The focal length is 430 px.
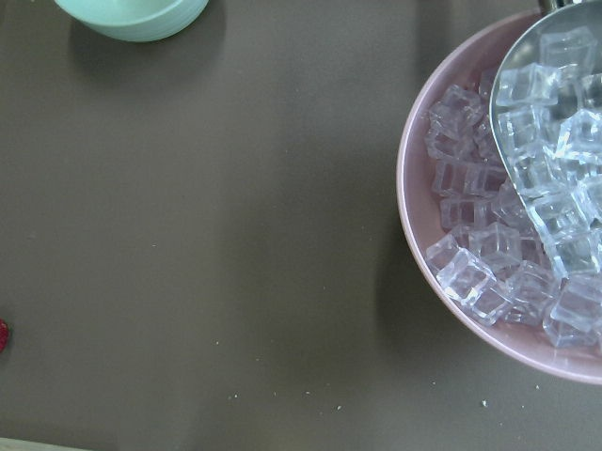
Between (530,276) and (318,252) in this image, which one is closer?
(530,276)

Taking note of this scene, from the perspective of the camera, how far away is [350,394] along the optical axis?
0.307 m

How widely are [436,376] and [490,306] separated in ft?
0.259

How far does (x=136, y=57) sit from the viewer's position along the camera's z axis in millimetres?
365

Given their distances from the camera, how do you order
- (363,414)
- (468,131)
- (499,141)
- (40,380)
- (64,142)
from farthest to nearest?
(64,142) > (40,380) > (363,414) > (468,131) > (499,141)

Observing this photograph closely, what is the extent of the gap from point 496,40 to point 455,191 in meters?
0.097

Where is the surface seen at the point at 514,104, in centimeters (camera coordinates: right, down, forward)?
(11.6, -6.5, 23.8)

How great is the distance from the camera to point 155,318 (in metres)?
0.328

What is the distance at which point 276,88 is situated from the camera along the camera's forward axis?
13.79 inches

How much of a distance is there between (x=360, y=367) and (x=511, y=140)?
180 millimetres

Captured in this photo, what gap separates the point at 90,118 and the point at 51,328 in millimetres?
170

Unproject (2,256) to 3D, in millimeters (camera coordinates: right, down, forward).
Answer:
(-240, 26, 346)

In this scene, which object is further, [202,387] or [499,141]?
[202,387]

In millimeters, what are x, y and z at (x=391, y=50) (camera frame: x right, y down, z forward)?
(71, -139, 347)

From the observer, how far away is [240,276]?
1.075 feet

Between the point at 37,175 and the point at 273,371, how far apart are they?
24.8 cm

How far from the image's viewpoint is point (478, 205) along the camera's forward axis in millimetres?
280

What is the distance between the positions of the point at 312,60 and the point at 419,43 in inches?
3.39

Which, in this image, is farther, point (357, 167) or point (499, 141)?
point (357, 167)

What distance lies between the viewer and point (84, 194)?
0.349 meters

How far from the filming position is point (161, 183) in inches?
13.58

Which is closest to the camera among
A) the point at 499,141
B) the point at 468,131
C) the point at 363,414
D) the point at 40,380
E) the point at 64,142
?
the point at 499,141

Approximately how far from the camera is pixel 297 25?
0.358m
